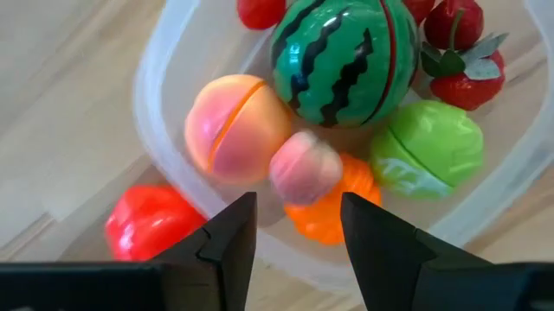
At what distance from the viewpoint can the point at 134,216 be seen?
0.484 feet

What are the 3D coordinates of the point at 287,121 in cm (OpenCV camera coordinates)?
(0.4, -1.7, 12.8)

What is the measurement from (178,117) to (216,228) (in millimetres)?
114

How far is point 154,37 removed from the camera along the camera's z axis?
15.9cm

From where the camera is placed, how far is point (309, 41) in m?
0.104

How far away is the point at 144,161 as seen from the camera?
0.176 metres

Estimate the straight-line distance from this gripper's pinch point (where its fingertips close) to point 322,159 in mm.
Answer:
21

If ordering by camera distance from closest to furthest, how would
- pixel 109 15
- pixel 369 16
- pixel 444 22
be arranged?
pixel 369 16, pixel 444 22, pixel 109 15

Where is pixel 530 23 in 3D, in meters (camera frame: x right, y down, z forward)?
(0.138, -0.074, 0.152)

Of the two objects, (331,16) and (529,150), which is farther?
(529,150)

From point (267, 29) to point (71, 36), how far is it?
0.373ft

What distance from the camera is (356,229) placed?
0.091 metres

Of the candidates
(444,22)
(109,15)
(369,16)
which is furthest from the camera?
(109,15)

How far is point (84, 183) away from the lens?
181 mm

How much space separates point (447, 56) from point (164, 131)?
0.156 metres

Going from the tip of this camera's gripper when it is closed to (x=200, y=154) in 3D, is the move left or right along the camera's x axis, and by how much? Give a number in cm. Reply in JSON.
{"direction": "left", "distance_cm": 4.6}

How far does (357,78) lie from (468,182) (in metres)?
0.122

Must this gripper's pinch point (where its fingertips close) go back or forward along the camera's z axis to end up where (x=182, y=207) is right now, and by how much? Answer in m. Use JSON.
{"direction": "forward", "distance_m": 0.040}

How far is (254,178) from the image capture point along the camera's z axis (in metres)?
0.131

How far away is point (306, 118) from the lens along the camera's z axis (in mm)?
123

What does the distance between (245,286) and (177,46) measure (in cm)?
13.6

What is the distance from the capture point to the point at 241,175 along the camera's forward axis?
128 mm

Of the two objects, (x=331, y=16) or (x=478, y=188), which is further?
(x=478, y=188)

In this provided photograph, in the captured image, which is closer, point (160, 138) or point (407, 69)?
point (407, 69)

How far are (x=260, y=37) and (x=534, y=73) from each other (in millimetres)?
158

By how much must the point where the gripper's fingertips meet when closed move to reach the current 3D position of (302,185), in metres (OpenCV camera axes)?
(-0.001, -0.008, 0.005)

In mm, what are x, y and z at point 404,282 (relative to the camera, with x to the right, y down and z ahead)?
(29, 29, 65)
